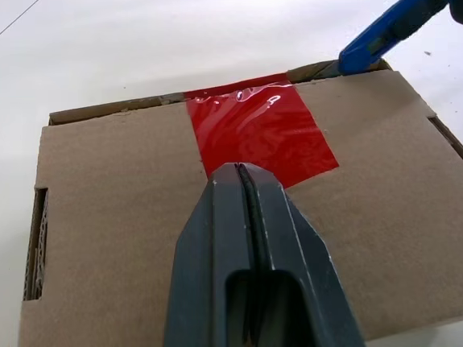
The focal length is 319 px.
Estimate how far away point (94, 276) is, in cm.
9.0
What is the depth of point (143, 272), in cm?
9.1
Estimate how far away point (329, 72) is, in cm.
15.3
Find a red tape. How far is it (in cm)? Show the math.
Position in the image: (260, 129)
Endpoints: (199, 149), (318, 128)
Apparent span = sqrt((318 - 199)^2 + (149 - 128)^2) = 121 px
Actual span: about 4.7 cm
Distance = focal length * actual span / apparent span = 319 * 4.7 / 121 = 12.4 cm
